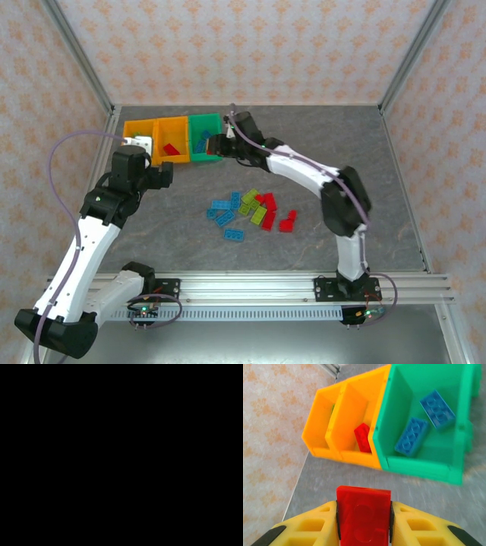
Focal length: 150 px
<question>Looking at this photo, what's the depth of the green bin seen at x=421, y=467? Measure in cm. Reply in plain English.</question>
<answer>Somewhere near 20.6 cm.</answer>
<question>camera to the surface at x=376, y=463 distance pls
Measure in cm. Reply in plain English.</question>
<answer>Close to 26.1 cm.</answer>
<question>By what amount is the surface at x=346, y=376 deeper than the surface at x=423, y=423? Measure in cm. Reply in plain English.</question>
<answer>The gap is 25.3 cm.</answer>
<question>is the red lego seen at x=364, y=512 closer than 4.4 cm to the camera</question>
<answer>No</answer>
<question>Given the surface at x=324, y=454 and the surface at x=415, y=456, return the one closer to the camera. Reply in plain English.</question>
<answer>It looks like the surface at x=415, y=456 is nearer.</answer>
